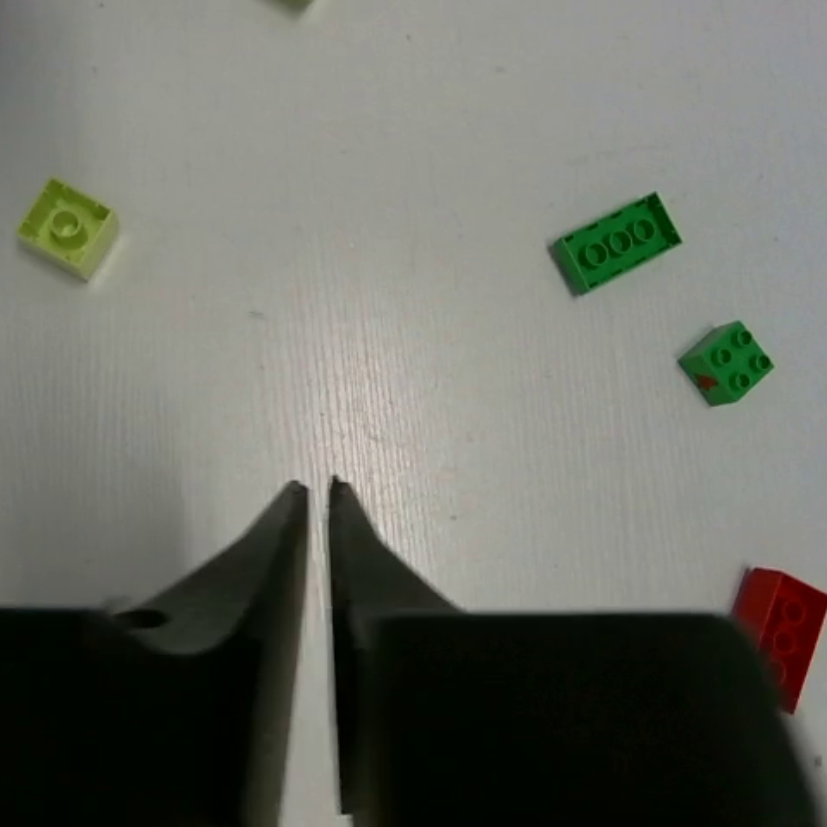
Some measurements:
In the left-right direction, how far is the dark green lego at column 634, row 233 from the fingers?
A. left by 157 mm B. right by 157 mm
B
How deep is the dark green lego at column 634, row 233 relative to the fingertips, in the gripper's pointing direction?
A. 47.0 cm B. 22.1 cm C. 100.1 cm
B
